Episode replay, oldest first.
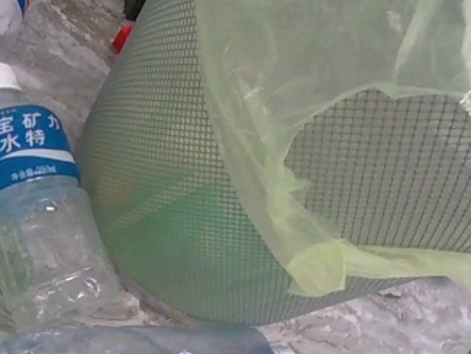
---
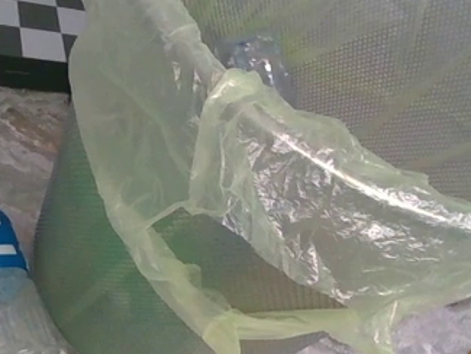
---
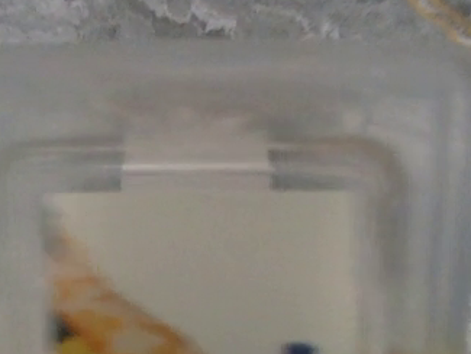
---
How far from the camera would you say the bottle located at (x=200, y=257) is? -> That's 0.068m.
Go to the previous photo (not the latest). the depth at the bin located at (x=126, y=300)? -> About 0.310m.
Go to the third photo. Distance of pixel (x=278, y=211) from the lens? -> About 0.069m.
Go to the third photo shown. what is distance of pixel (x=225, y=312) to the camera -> About 0.069m.
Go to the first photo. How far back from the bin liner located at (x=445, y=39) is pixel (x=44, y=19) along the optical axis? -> Roughly 0.299m.
